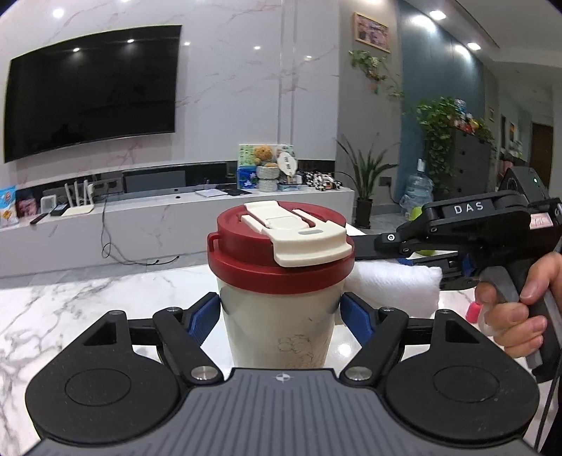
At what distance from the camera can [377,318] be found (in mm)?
97

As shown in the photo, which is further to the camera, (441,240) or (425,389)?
(441,240)

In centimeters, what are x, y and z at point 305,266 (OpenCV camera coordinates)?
(1.1, 1.4, 11.8)

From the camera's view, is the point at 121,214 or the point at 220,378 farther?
the point at 121,214

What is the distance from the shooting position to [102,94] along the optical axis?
1.131 metres

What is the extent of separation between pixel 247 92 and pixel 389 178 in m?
1.555

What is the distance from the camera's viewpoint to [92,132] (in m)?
1.193

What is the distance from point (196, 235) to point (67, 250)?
831mm

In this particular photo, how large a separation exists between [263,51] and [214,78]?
415 millimetres

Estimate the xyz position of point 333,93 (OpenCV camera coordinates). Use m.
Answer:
(0.412, -1.127, 1.831)

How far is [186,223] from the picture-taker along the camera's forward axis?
57.16 inches

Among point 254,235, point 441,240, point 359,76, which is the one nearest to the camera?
point 254,235

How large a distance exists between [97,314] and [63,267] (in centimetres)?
132.7

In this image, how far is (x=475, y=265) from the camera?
163 mm

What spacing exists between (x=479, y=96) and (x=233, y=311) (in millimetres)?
4395

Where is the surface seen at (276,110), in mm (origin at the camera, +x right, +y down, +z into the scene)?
(-37, -883, 1711)

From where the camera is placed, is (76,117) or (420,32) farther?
(420,32)

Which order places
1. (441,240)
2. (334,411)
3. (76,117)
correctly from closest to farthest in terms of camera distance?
(334,411) < (441,240) < (76,117)

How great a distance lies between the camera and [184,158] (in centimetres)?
157.8

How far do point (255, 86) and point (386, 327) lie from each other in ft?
6.081

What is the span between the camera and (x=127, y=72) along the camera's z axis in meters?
1.147

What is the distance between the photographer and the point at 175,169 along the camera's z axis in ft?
5.186

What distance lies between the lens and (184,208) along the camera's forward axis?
1420 mm
